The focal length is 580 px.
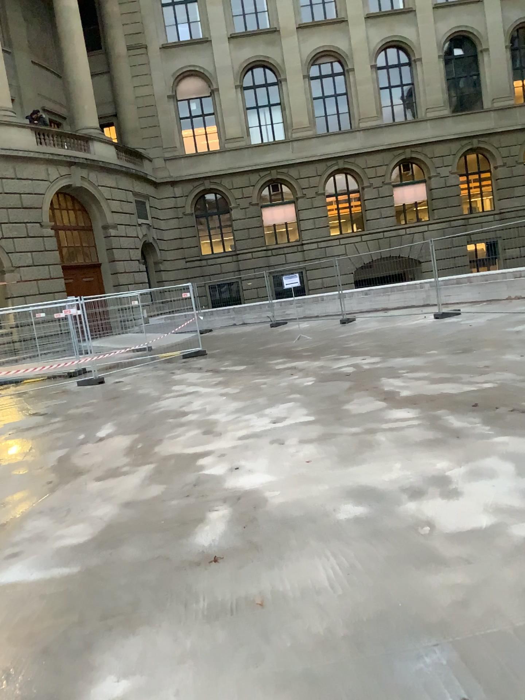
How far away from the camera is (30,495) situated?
489cm

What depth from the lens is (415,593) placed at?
2.56m

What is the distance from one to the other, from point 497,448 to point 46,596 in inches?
124

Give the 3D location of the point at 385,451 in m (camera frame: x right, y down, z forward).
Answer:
(1.00, 0.87, 4.66)

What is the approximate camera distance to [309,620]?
2.48m

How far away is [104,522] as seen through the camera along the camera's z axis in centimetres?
403

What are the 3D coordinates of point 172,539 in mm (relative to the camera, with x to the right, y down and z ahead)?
(-551, 1216, 3592)

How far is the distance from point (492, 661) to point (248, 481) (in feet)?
8.43

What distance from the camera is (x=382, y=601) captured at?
2539 millimetres

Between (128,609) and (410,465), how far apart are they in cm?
228

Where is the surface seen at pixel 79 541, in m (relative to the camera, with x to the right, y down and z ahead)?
(-1.18, 1.29, 3.75)

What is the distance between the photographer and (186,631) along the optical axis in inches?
100

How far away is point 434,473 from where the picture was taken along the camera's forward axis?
13.1 feet

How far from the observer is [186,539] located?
3561 mm

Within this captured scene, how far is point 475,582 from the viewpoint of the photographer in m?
2.58

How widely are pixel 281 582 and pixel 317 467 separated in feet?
5.75
